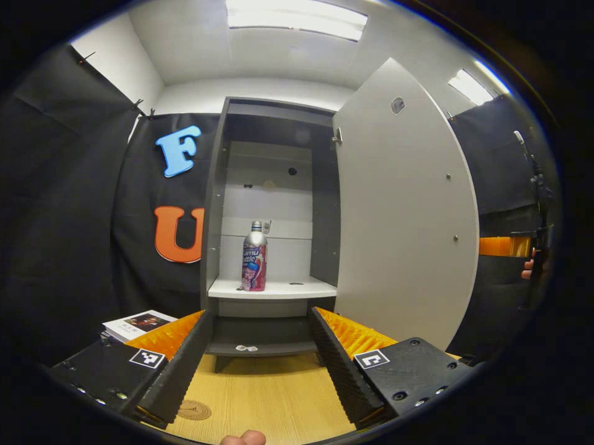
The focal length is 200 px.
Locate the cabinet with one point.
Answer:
(216, 204)

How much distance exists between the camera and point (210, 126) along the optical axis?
3.060ft

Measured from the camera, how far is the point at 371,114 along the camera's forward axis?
36.9 cm

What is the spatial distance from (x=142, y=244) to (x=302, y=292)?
29.90 inches

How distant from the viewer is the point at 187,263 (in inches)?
28.91

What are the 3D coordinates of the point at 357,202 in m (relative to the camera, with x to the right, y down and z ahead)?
(0.142, -0.052, 0.442)

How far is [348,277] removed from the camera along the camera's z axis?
0.44 metres

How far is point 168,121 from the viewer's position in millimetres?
857

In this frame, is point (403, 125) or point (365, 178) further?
point (365, 178)

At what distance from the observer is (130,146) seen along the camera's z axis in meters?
0.72

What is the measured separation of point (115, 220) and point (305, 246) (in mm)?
897

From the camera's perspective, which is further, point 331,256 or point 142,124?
point 142,124

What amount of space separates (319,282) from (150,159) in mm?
1044

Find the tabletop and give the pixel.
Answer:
(268, 396)

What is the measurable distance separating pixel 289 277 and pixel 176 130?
106.3 cm

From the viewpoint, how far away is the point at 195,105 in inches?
54.43

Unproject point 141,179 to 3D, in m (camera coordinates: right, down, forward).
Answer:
(-0.765, -0.253, 0.742)

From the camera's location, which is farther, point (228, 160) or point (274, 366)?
point (228, 160)

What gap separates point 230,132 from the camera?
1.964 feet
